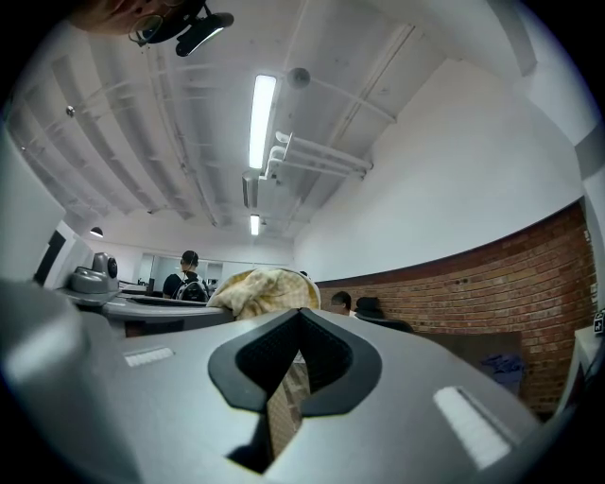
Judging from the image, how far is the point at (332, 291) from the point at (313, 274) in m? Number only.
0.79
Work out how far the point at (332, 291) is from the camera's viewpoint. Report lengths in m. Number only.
2.78
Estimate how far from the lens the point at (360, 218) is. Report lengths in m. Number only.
1.98
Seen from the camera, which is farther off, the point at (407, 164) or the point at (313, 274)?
point at (313, 274)
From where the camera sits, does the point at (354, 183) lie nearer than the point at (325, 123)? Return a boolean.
False
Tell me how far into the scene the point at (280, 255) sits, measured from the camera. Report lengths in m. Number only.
5.08
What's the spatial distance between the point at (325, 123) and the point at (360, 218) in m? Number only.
1.42
